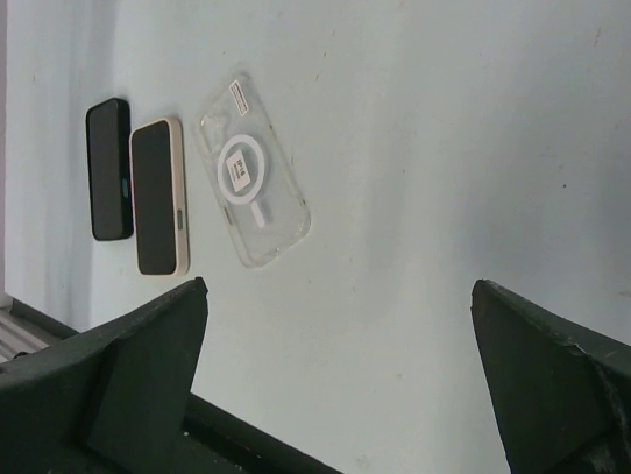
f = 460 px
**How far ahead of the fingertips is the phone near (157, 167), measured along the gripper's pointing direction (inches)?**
About 9.6 in.

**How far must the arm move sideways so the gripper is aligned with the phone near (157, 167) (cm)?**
Best guess: 17.5 cm left.

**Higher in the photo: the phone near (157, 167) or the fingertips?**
In the photo, the phone near (157, 167) appears higher than the fingertips.

